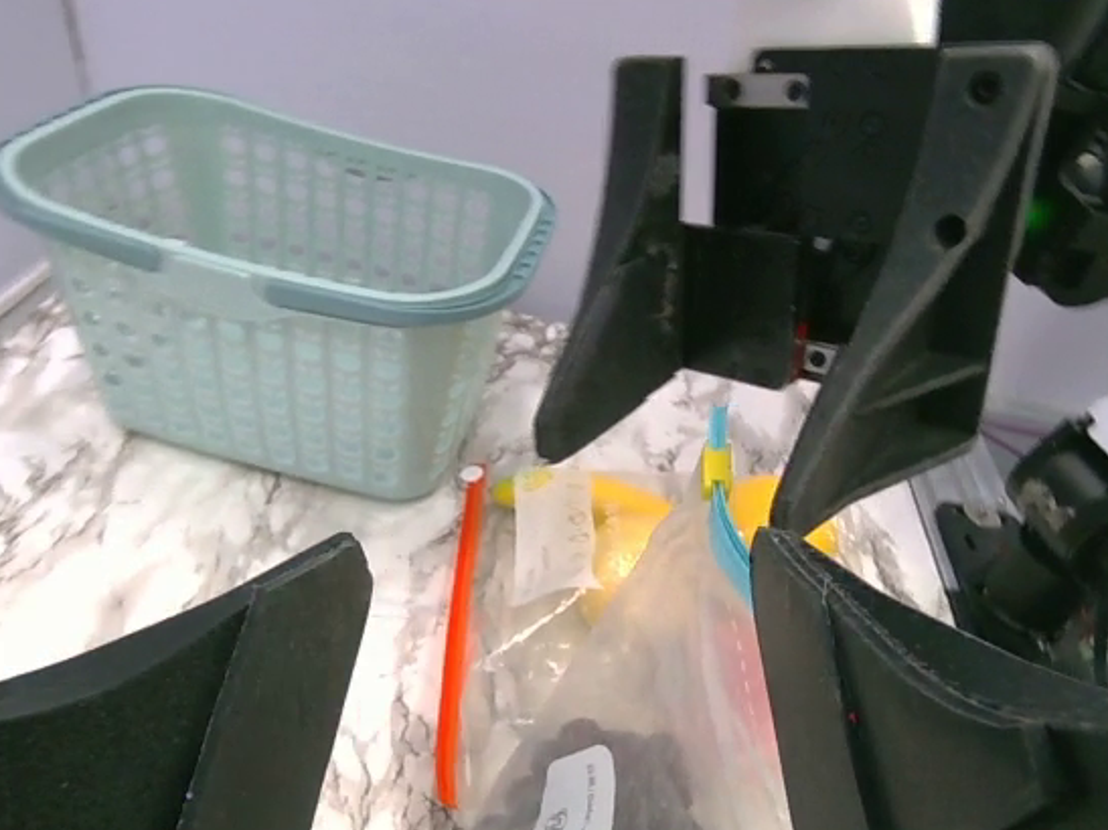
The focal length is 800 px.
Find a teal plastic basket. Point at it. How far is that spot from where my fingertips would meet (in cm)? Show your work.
Where the fingertips would meet: at (556, 548), depth ≈ 14.9 cm
Teal plastic basket: at (288, 288), depth ≈ 39.8 cm
Ahead = object depth - fingertip depth = 39.8 - 14.9 = 24.9 cm
Right of the fingertips ≈ -14.7 cm
Down from the fingertips ≈ -10.0 cm
Distance = √(ahead² + right² + down²) = √(24.9² + (-14.7)² + (-10.0)²) = 30.6 cm
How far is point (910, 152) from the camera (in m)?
0.21
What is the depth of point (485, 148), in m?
0.68
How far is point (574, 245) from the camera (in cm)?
73.0
